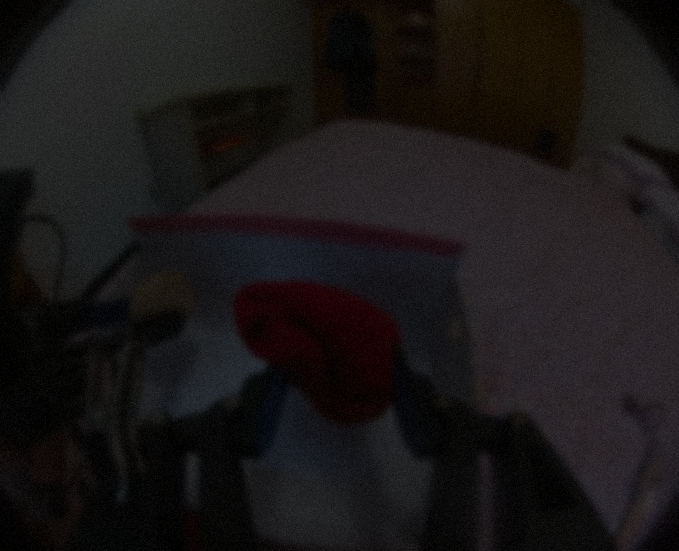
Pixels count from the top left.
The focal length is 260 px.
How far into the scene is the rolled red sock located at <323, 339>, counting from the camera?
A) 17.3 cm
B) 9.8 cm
B)
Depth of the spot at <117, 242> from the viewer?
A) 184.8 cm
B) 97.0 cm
B)
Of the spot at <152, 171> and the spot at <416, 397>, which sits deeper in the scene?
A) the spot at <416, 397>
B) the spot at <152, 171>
B)
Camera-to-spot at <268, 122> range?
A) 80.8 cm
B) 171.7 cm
B)
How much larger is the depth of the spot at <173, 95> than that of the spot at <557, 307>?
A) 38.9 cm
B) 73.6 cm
B)
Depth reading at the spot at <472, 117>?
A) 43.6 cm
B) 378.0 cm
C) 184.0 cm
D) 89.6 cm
C)
